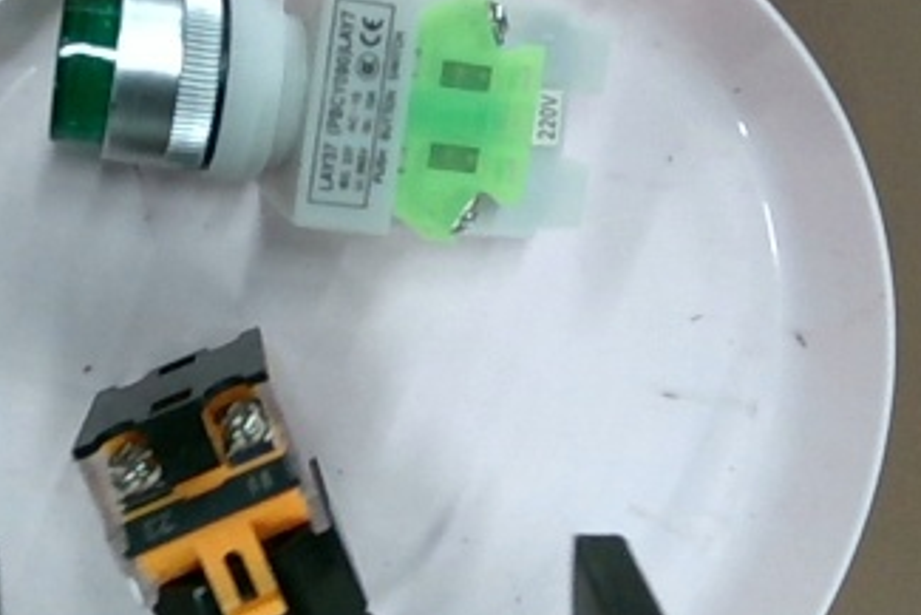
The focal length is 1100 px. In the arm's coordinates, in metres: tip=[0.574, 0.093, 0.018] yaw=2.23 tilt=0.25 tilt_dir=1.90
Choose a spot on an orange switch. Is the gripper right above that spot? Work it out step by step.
Orange switch: pixel (253, 571)
Spot straight below the gripper: (291, 574)
Gap right in the image: about -0.007 m
Gap up in the image: about 0.009 m
Image right, in the arm's axes = (cos(yaw), sin(yaw)) = (cos(2.23), sin(2.23)) = (-0.612, 0.790)
Image up, in the arm's axes = (-sin(yaw), cos(yaw)) = (-0.790, -0.612)
Move = gap right * image right + gap up * image up = -0.007 * (-0.612, 0.790) + 0.009 * (-0.790, -0.612) = (-0.003, -0.011) m
Target = tip + move = (0.574, 0.093) + (-0.003, -0.011) = (0.571, 0.082) m
Distance to move = sqrt((-0.003)^2 + (-0.011)^2) = 0.011 m
Lined up (within 0.02 m)? 0.011 < 0.02, so yes
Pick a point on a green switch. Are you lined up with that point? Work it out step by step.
Green switch: pixel (310, 109)
Spot straight below the gripper: (291, 574)
Gap right in the image: about 0.005 m
Gap up in the image: about 0.070 m
Image right, in the arm's axes = (cos(yaw), sin(yaw)) = (cos(2.23), sin(2.23)) = (-0.612, 0.790)
Image up, in the arm's axes = (-sin(yaw), cos(yaw)) = (-0.790, -0.612)
Move = gap right * image right + gap up * image up = 0.005 * (-0.612, 0.790) + 0.070 * (-0.790, -0.612) = (-0.058, -0.039) m
Target = tip + move = (0.574, 0.093) + (-0.058, -0.039) = (0.516, 0.054) m
Distance to move = sqrt((-0.058)^2 + (-0.039)^2) = 0.070 m
Lined up (within 0.02 m)? 0.070 >= 0.02, so no
